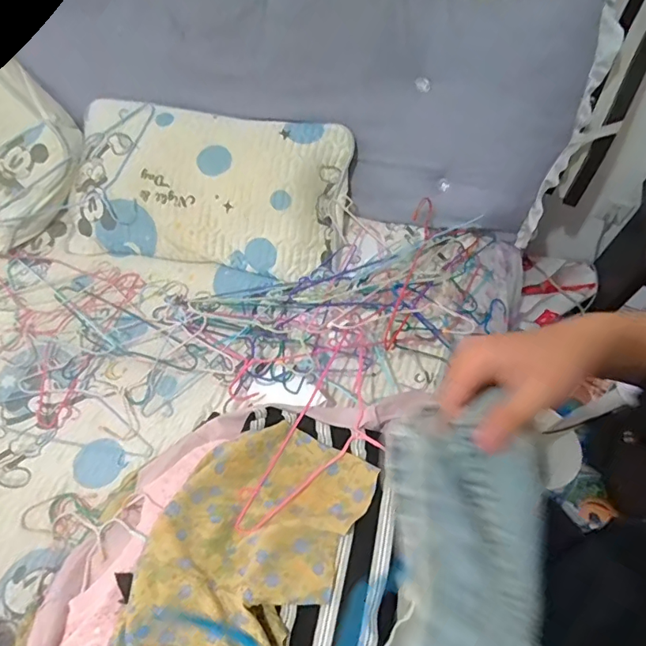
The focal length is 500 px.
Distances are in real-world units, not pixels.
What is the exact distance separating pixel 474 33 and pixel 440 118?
18.2 centimetres

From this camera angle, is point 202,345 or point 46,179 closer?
point 202,345

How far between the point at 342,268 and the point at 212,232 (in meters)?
0.304

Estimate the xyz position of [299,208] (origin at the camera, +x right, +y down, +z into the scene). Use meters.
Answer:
(-0.052, -0.251, 1.107)

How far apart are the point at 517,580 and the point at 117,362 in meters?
0.927

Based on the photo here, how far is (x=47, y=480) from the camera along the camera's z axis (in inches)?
35.54

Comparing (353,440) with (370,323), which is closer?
(353,440)

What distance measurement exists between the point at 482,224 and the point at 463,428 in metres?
1.056

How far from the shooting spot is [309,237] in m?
1.117

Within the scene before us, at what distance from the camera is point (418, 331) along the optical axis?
1.027 m

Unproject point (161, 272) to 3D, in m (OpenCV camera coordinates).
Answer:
(-0.371, -0.116, 1.160)

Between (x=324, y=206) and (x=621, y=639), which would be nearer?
(x=621, y=639)

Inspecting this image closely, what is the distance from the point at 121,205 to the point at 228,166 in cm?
25.7

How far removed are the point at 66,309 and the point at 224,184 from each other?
43.6 centimetres

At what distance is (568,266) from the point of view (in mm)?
1493

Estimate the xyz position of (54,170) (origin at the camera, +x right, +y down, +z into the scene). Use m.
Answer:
(-0.613, -0.349, 1.154)

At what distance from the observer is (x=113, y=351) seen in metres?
1.032

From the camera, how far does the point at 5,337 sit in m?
1.043

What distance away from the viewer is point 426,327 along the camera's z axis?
1024mm

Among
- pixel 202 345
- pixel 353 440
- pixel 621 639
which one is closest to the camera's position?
pixel 621 639

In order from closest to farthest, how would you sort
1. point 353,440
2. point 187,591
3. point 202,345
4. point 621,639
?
point 621,639 → point 187,591 → point 353,440 → point 202,345

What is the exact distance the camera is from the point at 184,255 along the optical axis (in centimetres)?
115.1

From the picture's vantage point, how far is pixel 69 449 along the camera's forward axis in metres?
0.934
